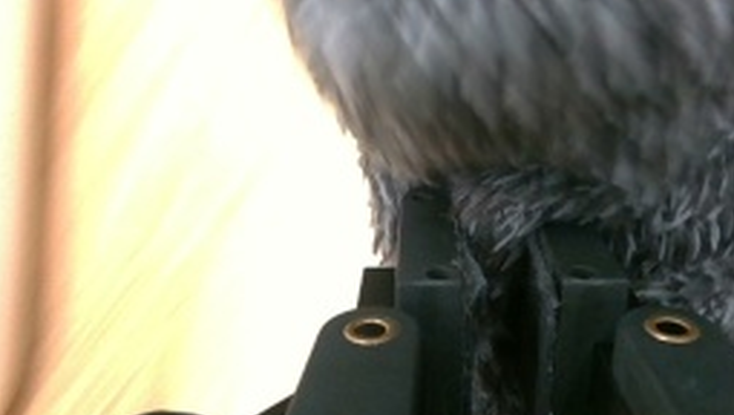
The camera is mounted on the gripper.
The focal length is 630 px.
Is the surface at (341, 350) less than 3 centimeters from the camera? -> no
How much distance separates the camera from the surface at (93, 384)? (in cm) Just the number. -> 15.6
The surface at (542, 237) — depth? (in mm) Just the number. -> 91
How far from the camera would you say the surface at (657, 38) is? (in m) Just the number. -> 0.083
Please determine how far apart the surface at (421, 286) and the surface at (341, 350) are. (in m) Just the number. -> 0.014
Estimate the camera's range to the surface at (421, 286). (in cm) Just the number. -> 8.0
